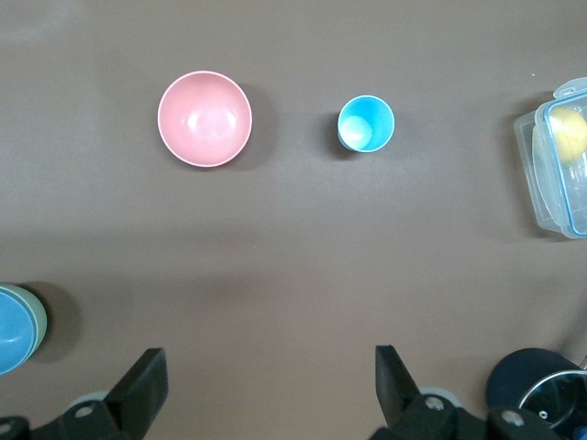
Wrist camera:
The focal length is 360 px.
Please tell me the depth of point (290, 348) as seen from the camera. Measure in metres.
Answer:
Around 0.593 m.
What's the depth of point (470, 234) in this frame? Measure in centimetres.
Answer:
I'd estimate 57.8 cm.
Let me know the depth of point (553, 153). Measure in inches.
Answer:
Point (553, 153) sits about 19.4 in away.
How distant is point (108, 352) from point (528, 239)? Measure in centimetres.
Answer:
I get 72.3 cm.
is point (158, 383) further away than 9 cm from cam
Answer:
Yes.
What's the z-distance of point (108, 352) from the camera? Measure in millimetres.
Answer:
Maybe 589 mm.
